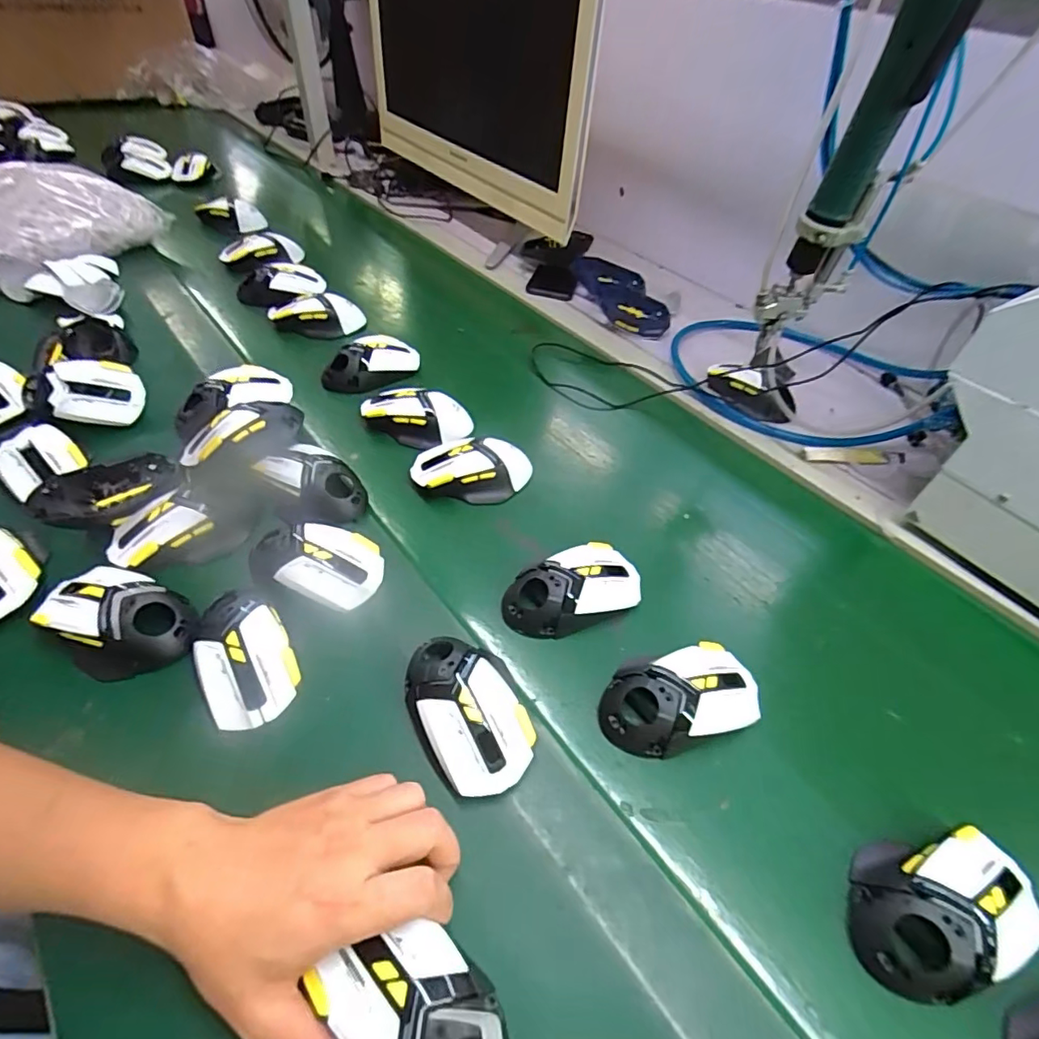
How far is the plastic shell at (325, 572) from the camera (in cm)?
44.8
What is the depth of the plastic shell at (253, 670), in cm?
39.1
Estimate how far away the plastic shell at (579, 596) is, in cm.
45.2
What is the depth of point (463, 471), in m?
0.518
